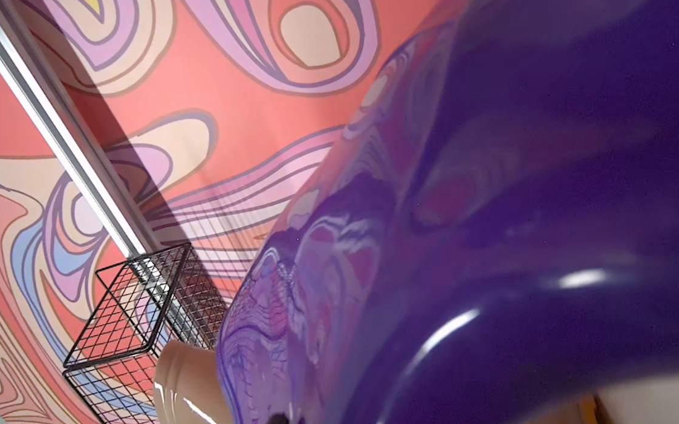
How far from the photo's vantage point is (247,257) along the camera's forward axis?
54.8 cm

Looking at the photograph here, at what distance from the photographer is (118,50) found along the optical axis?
0.407m

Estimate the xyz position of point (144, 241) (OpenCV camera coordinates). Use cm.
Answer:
(-23.4, 3.3, 48.4)

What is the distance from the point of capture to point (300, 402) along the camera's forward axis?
9.1 centimetres

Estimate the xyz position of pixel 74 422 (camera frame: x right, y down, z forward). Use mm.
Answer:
(-500, 369, 765)

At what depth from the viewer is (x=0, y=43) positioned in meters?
0.366

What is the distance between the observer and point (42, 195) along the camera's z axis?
50.0 cm

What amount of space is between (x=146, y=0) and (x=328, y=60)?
181 millimetres

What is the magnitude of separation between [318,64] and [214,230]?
244mm

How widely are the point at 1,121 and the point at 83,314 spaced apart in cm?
28.9

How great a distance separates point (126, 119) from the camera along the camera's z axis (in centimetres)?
44.5

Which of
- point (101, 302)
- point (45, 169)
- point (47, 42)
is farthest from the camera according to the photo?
point (101, 302)

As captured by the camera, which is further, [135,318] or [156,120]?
[135,318]

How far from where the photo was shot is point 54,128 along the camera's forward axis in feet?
1.320

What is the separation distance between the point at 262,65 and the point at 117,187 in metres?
0.212

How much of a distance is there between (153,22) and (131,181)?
0.592ft

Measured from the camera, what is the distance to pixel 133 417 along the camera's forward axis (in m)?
0.745

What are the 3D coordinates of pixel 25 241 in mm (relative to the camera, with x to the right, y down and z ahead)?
(-422, 36, 539)

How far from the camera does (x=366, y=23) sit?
0.390 metres

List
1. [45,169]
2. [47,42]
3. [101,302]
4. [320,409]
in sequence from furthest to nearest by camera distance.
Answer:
[101,302], [45,169], [47,42], [320,409]

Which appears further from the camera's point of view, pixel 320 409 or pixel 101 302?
pixel 101 302

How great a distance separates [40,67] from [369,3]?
32.4 centimetres

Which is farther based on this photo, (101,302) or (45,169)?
(101,302)
